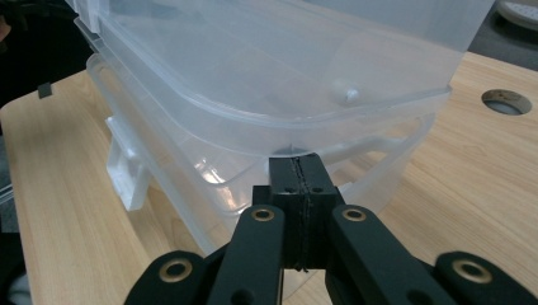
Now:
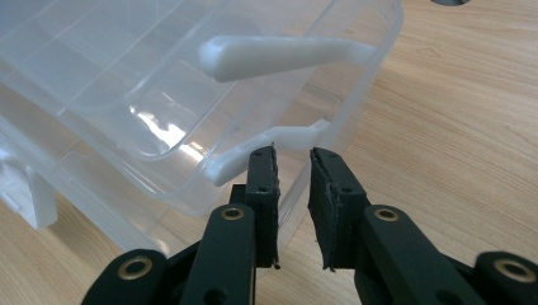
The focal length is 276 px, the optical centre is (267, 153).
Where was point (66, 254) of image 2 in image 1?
[137, 237]
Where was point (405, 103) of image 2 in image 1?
[443, 189]
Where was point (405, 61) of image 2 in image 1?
[450, 153]
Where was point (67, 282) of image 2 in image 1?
[132, 259]
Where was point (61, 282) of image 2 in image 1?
[128, 257]
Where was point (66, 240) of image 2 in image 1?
[140, 227]
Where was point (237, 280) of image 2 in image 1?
on the gripper
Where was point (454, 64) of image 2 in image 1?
[499, 166]
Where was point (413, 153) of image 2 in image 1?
[441, 234]
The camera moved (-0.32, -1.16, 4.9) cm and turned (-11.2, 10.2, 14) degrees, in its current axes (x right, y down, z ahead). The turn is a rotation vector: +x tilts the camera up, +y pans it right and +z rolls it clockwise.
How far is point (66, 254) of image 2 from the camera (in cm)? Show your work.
Match in image 1: (137, 237)
Lens distortion: small
With the camera's turn undone = (137, 237) rotated by (11.2, -10.2, -14) degrees = (100, 222)
Shift in x = 100 - 66 = 34 px
Pixels from centre = 100 - 267 = -167 px
Depth = (focal length * move right - pixels from centre * move ahead) / shift = (276 * (-0.32) - (-167) * 4.9) / 34 = (-88.32 - (-818.3)) / 34 = 729.98 / 34 = 21.5 cm
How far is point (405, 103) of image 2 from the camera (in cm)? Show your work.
Match in image 1: (443, 189)
Lens distortion: small
With the camera's turn undone = (443, 189) rotated by (11.2, -10.2, -14) degrees = (378, 100)
Shift in x = 378 - 405 = -27 px
Pixels from centre = 378 - 267 = 111 px
Depth = (focal length * move right - pixels from centre * move ahead) / shift = (276 * (-0.32) - 111 * 4.9) / (-27) = (-88.32 - 543.9) / (-27) = -632.22 / (-27) = 23.4 cm
